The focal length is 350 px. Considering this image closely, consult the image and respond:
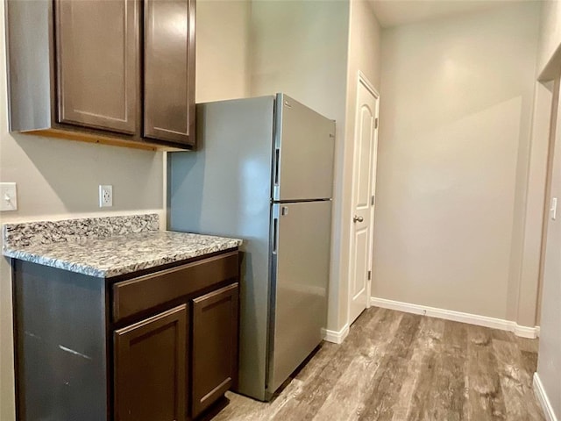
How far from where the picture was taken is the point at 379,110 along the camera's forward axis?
339cm

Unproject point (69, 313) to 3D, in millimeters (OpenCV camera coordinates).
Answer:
(-787, 384, 1296)

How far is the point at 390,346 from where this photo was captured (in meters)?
2.68

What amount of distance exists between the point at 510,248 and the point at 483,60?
166 centimetres

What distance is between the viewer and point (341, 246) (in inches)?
104

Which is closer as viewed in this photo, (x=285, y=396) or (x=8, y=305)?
(x=8, y=305)

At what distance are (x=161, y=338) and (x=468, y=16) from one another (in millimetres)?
3493

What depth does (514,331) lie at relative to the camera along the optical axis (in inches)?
117

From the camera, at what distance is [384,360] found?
2.46 metres

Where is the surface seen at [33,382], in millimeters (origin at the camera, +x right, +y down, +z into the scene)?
(-1042, 727, 1466)

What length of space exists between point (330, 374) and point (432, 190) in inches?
76.7

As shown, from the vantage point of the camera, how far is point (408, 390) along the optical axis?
2094mm

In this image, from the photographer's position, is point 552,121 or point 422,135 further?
point 422,135

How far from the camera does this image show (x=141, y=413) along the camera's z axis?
1.35 m

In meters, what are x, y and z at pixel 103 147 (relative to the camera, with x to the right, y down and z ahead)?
(-0.91, -0.32, 1.79)

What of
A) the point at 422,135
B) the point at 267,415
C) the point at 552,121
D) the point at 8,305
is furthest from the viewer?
the point at 422,135

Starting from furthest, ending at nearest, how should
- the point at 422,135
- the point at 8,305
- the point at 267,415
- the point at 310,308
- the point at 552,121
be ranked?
1. the point at 422,135
2. the point at 552,121
3. the point at 310,308
4. the point at 267,415
5. the point at 8,305

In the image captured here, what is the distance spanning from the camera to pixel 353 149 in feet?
9.00

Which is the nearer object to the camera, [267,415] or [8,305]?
[8,305]

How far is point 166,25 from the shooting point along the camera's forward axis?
5.57ft

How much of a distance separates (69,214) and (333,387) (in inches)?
69.0

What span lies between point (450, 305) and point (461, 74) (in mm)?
2108

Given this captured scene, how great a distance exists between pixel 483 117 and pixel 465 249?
1177 mm
